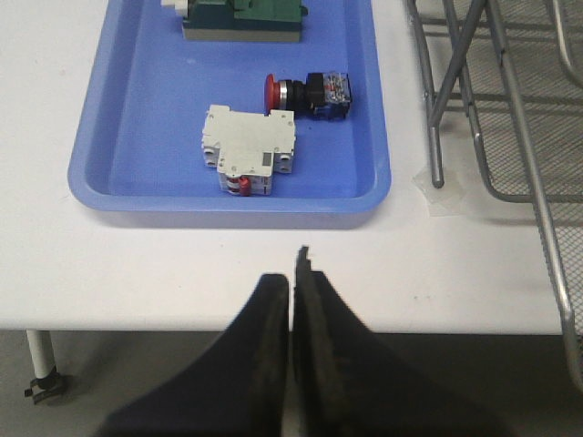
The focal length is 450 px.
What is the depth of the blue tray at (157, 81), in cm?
39.1
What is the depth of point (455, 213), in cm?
39.3
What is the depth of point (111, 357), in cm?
110.0
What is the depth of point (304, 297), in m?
0.100
